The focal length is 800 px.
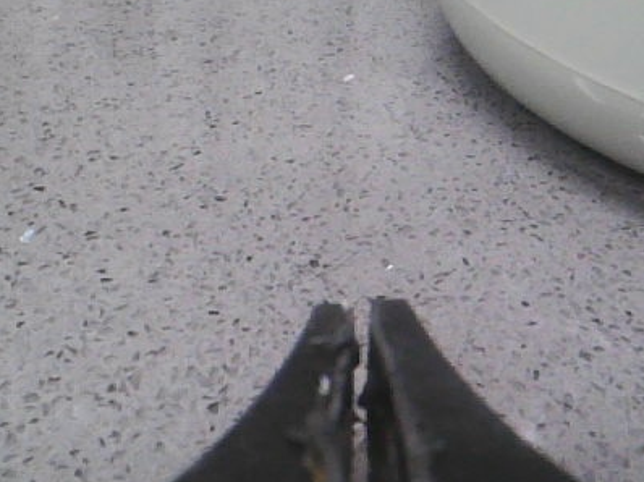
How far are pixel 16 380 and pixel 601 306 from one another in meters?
0.133

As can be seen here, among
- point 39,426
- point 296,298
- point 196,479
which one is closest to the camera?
point 196,479

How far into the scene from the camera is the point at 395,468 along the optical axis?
0.086 m

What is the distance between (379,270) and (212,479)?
0.133 metres

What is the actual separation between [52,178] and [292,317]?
0.269 feet

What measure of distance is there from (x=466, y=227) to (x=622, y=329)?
4.8 cm

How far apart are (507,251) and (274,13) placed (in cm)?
15.5

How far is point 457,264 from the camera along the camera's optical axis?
20.4 cm

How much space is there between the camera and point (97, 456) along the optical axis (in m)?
0.157

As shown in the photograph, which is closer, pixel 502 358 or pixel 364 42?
pixel 502 358

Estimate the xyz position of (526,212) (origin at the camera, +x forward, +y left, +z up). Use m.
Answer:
(0.222, -0.058, 0.008)

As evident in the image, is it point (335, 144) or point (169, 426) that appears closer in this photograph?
point (169, 426)

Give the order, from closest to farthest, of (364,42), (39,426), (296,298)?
1. (39,426)
2. (296,298)
3. (364,42)

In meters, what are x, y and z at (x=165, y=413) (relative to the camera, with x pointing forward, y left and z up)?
(0.165, 0.031, -0.034)

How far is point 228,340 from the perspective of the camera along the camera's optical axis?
180mm

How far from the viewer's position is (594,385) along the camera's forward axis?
0.176m

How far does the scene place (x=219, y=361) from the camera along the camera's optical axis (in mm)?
176

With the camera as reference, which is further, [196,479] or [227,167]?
[227,167]

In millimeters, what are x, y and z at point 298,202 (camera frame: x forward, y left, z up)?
(219, 6, 10)

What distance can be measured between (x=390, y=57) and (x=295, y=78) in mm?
40

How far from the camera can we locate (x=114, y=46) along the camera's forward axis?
281 millimetres

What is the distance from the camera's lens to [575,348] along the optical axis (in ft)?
0.603

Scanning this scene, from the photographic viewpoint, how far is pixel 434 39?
1.000ft
